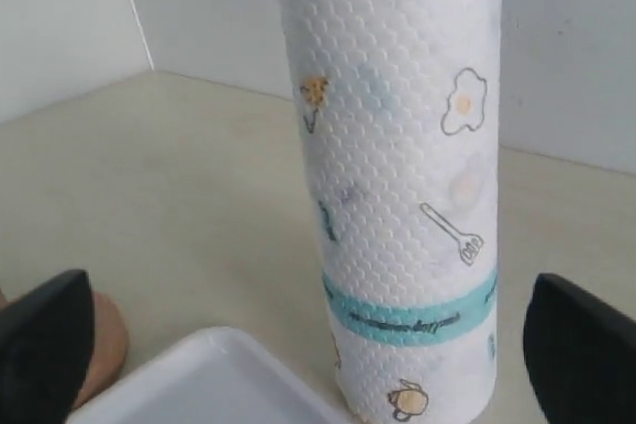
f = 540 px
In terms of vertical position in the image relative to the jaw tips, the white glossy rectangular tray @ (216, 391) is further down.
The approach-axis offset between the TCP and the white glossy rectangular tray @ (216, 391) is 13.2 centimetres.
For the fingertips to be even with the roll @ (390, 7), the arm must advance 7.2 centimetres.
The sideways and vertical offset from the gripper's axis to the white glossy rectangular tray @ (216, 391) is 5.2 centimetres to the left and 14.5 centimetres down.
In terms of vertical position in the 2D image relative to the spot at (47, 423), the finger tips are further up.
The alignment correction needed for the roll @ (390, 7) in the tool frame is 2.4 centimetres to the right and 5.9 centimetres up.
